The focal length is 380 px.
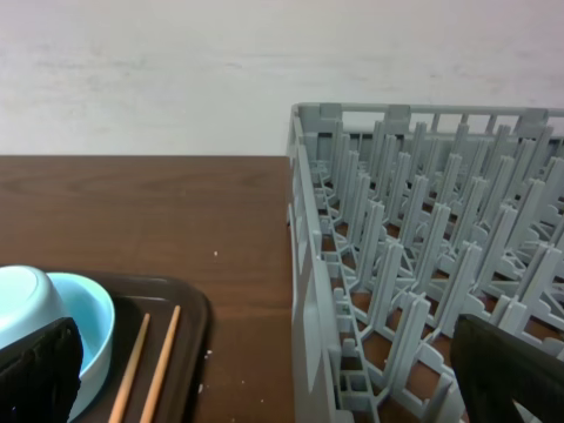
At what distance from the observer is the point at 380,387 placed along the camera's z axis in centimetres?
25.2

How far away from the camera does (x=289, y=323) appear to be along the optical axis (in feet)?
1.049

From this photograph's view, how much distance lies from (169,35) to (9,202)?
30.6 cm

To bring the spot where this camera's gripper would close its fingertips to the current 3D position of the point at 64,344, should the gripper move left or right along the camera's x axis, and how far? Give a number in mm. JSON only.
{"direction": "left", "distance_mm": 44}

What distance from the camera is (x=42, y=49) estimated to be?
0.513 m

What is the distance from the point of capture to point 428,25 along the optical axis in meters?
0.540

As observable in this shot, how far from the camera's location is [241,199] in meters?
0.493

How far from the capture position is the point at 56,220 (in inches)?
17.00

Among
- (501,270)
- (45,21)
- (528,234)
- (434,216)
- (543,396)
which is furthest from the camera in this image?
(45,21)

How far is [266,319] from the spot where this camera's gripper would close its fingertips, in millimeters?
236

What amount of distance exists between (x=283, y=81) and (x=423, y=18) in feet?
0.686

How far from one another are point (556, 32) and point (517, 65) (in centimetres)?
5.9

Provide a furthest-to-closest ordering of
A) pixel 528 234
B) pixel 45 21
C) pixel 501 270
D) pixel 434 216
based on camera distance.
pixel 45 21, pixel 528 234, pixel 501 270, pixel 434 216

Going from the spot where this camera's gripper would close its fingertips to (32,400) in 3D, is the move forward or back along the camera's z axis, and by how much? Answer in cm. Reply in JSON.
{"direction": "back", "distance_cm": 2.0}

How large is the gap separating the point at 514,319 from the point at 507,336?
0.161 meters

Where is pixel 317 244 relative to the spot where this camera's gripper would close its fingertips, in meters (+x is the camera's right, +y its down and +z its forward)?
(0.027, -0.015, 0.133)

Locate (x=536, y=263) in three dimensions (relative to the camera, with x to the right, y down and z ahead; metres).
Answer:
(0.175, 0.036, 0.273)

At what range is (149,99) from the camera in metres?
0.559

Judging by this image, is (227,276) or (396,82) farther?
(396,82)

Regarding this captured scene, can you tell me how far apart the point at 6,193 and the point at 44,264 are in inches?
7.48

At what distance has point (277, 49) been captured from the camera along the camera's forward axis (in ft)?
1.770

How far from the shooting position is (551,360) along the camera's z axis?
72 millimetres

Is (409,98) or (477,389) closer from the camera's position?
(477,389)

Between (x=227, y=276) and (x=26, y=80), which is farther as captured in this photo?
(x=26, y=80)

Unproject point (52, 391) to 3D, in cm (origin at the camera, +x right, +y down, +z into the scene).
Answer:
(-5.1, 4.0, 8.1)

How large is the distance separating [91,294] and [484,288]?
32.5cm

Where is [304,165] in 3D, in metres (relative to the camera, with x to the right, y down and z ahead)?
(0.019, -0.039, 0.323)
